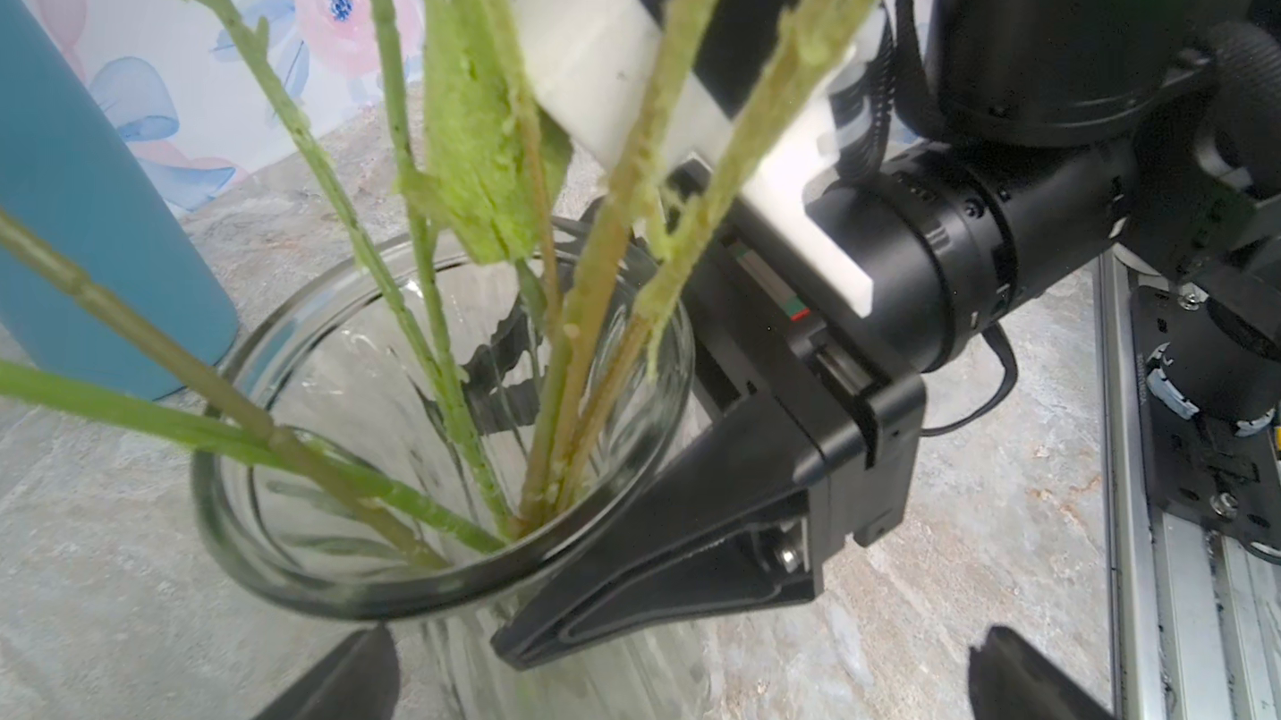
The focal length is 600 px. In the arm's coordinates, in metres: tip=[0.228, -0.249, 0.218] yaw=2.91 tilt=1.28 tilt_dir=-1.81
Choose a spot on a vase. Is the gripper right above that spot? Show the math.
Vase: pixel (7, 120)
Going straight down, the gripper lands: below the picture
Gap right in the picture: about -0.305 m
Gap up in the picture: about 0.228 m
Picture right, in the arm's axes = (cos(yaw), sin(yaw)) = (cos(2.91), sin(2.91)) = (-0.973, 0.230)
Picture up, in the arm's axes = (-sin(yaw), cos(yaw)) = (-0.230, -0.973)
Move = gap right * picture right + gap up * picture up = -0.305 * (-0.973, 0.230) + 0.228 * (-0.230, -0.973) = (0.244, -0.292) m
Target = tip + move = (0.228, -0.249) + (0.244, -0.292) = (0.472, -0.541) m
Length of the move = sqrt(0.244^2 + (-0.292)^2) = 0.381 m
Lined up (within 0.02 m)? 0.381 >= 0.02, so no
